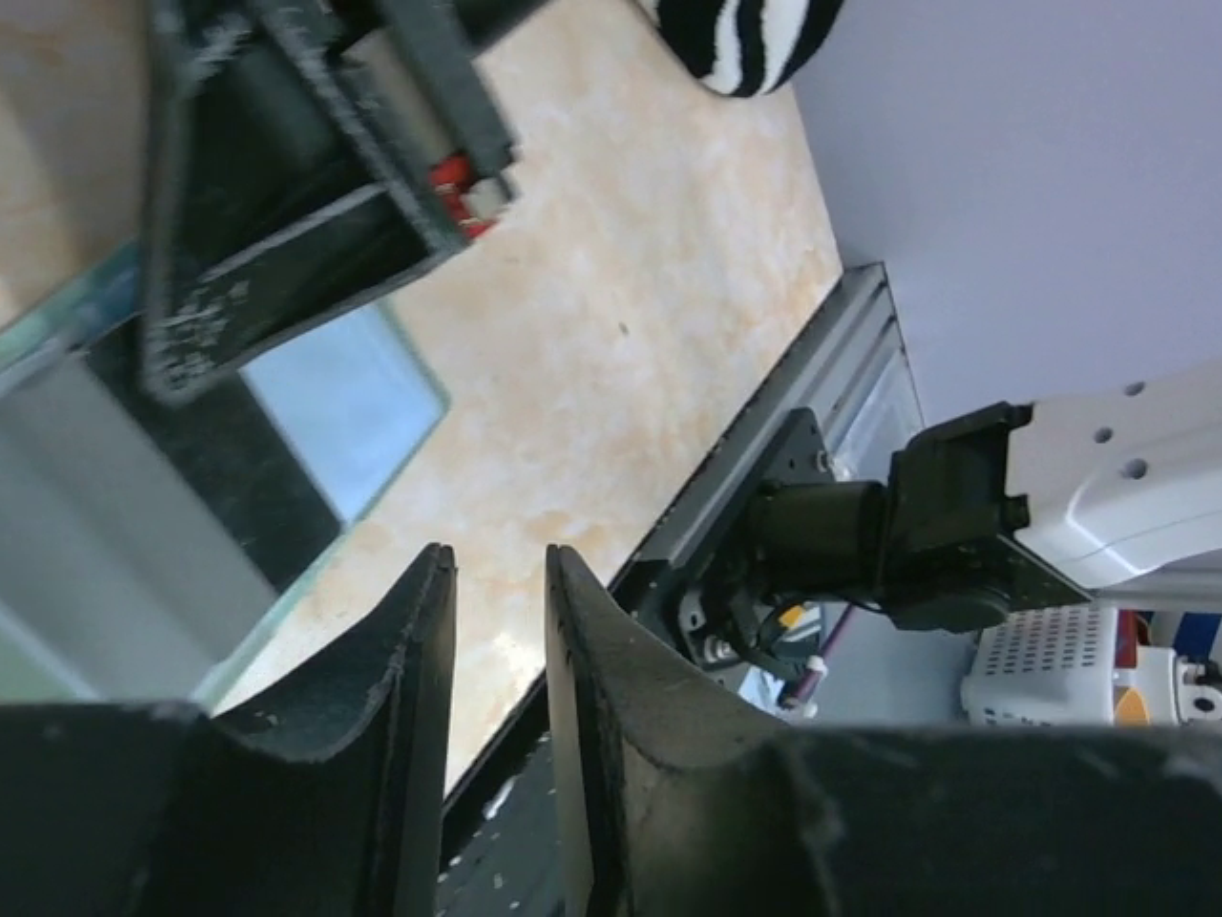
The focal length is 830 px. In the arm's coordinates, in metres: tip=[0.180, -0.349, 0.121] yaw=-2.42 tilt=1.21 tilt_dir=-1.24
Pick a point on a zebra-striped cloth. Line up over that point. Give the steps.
Zebra-striped cloth: pixel (739, 42)
Spot straight below the gripper: (230, 577)
Error right in the image ≈ 0.258 m
Error up in the image ≈ 0.284 m
Image right, in the arm's axes = (cos(yaw), sin(yaw)) = (cos(-2.42), sin(-2.42)) = (-0.751, -0.661)
Image up, in the arm's axes = (-sin(yaw), cos(yaw)) = (0.661, -0.751)
Move = error right * image right + error up * image up = 0.258 * (-0.751, -0.661) + 0.284 * (0.661, -0.751) = (-0.006, -0.384) m
New position = tip + move = (0.180, -0.349) + (-0.006, -0.384) = (0.174, -0.733) m
Length of the move = sqrt((-0.006)^2 + (-0.384)^2) = 0.384 m
Lined up already (within 0.02 m)? 0.384 >= 0.02, so no
